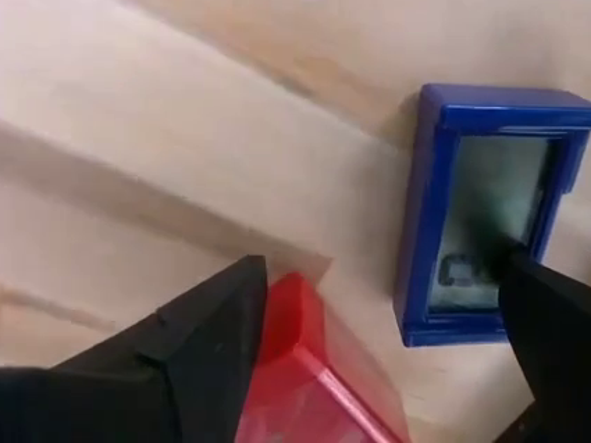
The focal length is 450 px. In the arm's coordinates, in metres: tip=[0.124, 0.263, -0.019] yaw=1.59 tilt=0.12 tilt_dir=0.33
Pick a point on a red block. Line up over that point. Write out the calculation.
Red block: pixel (309, 381)
Spot straight below the gripper: (389, 263)
Offset right in the picture ≈ -0.019 m
Offset up in the picture ≈ -0.018 m
Picture right, in the arm's axes = (cos(yaw), sin(yaw)) = (cos(1.59), sin(1.59)) = (-0.019, 1.000)
Picture up, in the arm's axes = (-sin(yaw), cos(yaw)) = (-1.000, -0.019)
Move = offset right × picture right + offset up × picture up = -0.019 × (-0.019, 1.000) + (-0.018) × (-1.000, -0.019) = (0.018, -0.019) m
Goal = tip + move = (0.124, 0.263) + (0.018, -0.019) = (0.142, 0.244) m
Distance to move = √(0.018² + (-0.019)²) = 0.026 m
Lined up already (within 0.02 m)? 0.026 ≥ 0.02, so no
